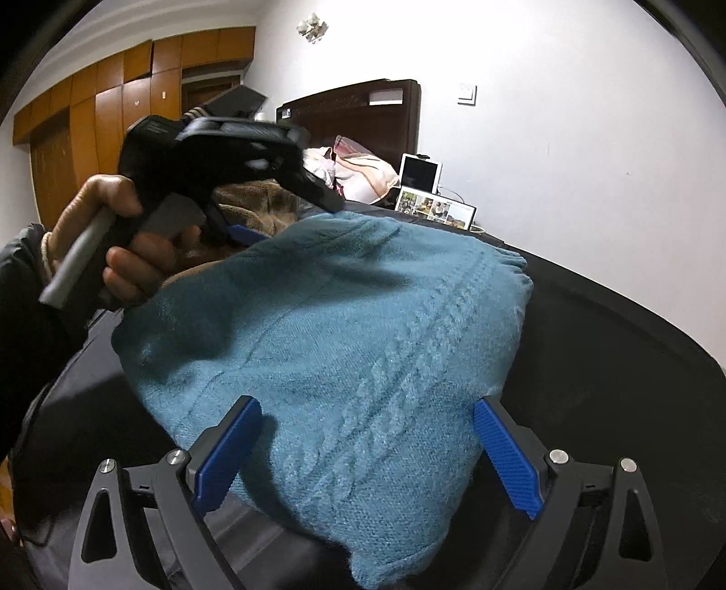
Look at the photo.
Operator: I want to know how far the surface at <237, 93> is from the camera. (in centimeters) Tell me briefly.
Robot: Estimated at 12.0 cm.
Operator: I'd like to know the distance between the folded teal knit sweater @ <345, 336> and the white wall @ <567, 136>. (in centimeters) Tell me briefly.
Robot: Around 103.5 cm.
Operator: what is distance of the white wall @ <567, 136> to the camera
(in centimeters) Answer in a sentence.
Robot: I'd estimate 61.1 cm.
